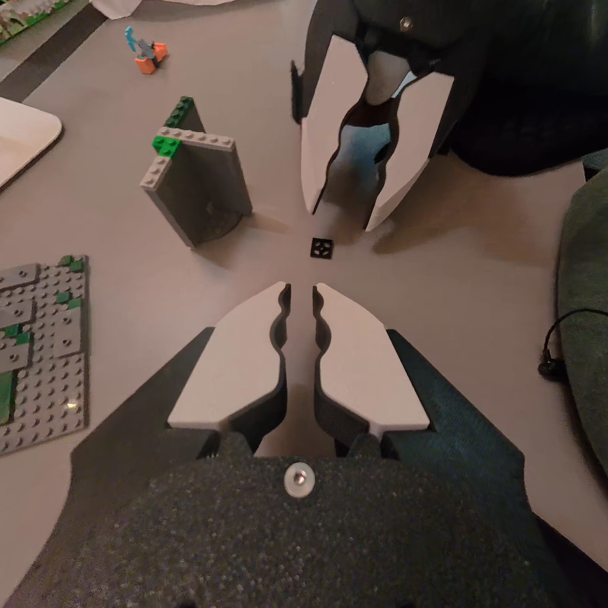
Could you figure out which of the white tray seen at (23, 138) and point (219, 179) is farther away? The white tray seen at (23, 138).
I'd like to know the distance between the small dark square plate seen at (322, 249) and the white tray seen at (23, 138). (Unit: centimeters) 31.3 centimeters.
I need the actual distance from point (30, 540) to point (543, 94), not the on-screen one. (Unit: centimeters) 50.4 centimeters.
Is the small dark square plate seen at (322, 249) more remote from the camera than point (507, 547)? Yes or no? Yes.
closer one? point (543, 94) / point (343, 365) Point (343, 365).
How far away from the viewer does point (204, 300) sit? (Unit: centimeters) 18.8 centimeters.
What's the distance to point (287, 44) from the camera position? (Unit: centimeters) 31.2 centimeters.
